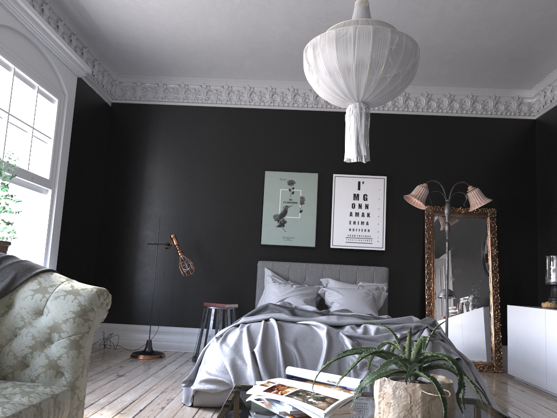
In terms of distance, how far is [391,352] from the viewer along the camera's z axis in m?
1.50

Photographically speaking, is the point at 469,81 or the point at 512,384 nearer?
the point at 512,384

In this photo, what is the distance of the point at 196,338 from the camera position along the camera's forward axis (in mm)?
6648

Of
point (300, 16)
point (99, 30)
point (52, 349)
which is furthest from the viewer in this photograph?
point (99, 30)

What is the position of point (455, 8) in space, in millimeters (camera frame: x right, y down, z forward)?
(1823, -2163, 4966)

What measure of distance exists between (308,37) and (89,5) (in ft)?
8.08

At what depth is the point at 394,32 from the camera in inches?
116

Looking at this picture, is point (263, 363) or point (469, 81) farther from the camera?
point (469, 81)

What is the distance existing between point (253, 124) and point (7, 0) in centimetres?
350

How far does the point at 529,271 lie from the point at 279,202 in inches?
141

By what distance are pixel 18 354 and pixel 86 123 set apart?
4.37 meters

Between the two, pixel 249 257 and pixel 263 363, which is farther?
pixel 249 257

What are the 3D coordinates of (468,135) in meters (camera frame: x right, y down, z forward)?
(2.72, -1.20, 6.93)

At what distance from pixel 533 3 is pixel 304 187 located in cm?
343

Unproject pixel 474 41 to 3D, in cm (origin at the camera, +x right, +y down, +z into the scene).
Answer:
(228, -206, 561)

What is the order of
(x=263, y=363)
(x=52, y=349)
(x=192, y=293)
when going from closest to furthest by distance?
(x=52, y=349)
(x=263, y=363)
(x=192, y=293)

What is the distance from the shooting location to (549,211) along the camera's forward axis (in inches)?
253

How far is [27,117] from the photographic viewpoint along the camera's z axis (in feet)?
15.8

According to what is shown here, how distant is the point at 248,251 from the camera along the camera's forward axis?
6803mm

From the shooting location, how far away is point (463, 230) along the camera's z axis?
670cm

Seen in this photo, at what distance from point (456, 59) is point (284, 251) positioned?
335 cm

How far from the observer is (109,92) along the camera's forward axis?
22.7 feet

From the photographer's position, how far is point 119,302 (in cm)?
677
